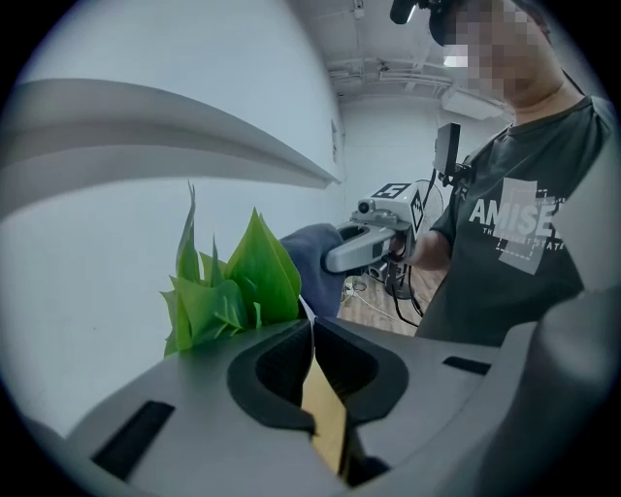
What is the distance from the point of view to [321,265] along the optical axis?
14.7 cm

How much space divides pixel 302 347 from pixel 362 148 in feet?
9.293

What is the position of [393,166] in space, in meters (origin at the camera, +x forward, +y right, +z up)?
(2.005, 1.350, 1.334)

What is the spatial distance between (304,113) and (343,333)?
3.691ft

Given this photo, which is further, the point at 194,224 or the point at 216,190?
the point at 216,190

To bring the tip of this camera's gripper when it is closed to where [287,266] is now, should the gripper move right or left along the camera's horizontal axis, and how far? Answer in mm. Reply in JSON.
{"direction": "left", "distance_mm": 25}

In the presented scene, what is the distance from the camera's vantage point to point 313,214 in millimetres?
1568

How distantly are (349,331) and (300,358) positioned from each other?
40mm

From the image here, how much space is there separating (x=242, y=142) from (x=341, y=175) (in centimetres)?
198.2

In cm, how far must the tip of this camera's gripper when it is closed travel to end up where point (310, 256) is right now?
5.3

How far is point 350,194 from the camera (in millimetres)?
2387

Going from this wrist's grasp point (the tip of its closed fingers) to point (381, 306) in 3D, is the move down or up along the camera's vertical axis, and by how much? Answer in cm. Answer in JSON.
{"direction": "down", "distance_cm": 64.1}

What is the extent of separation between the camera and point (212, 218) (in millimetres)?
477

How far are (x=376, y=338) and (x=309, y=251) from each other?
91 mm

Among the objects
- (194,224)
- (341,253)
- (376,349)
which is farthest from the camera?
(194,224)

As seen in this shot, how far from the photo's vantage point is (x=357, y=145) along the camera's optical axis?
2.128 m

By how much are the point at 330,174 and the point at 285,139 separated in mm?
1048

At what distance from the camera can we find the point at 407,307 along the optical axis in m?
1.509

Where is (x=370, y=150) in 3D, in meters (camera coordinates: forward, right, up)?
(2.079, 1.001, 1.634)

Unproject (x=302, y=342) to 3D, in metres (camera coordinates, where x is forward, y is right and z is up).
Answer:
(0.088, -0.005, -0.063)

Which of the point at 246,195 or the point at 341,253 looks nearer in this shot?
the point at 341,253

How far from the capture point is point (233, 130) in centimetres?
39.0

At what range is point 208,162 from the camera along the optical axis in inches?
16.27

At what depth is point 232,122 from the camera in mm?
336

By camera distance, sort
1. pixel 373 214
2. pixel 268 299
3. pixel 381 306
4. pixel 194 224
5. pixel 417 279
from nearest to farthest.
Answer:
pixel 268 299 → pixel 373 214 → pixel 194 224 → pixel 381 306 → pixel 417 279

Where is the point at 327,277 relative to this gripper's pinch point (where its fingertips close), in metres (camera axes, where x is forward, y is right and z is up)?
(0.040, 0.010, 0.023)
